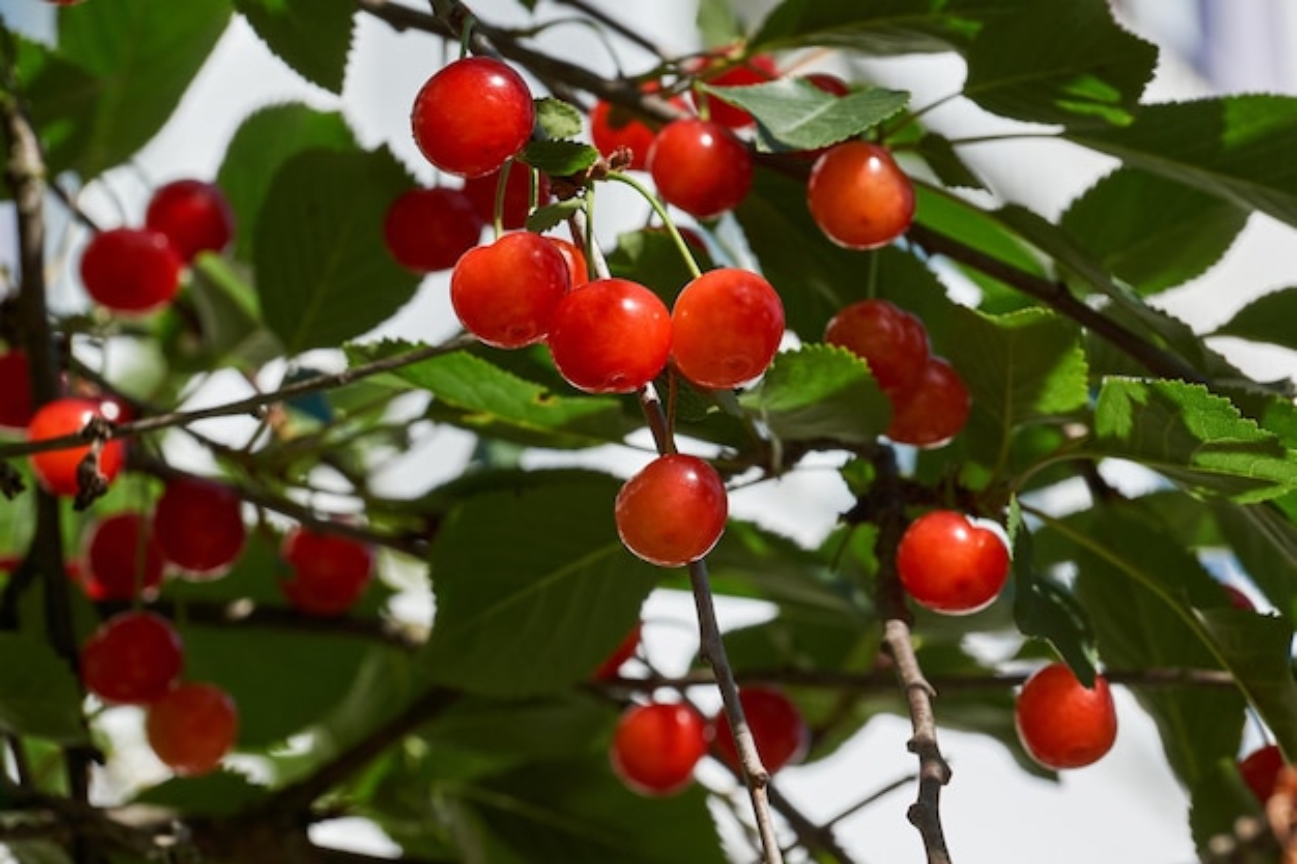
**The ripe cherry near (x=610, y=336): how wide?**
1.7 cm.

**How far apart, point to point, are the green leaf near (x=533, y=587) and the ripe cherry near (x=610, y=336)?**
13.6 cm.

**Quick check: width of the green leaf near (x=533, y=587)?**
3.8 cm.

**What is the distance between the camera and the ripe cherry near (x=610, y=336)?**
39.7 cm.

